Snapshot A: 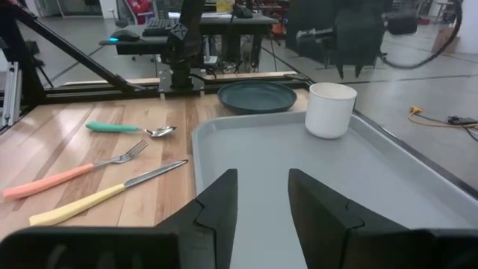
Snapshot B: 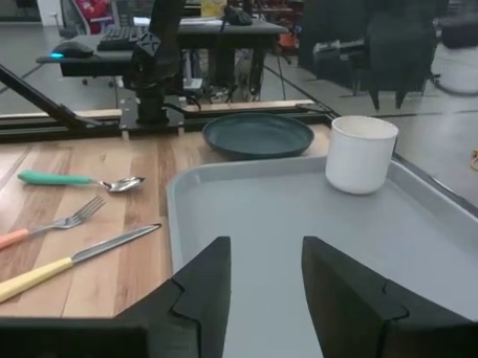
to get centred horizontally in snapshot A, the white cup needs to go left.
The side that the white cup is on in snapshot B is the right.
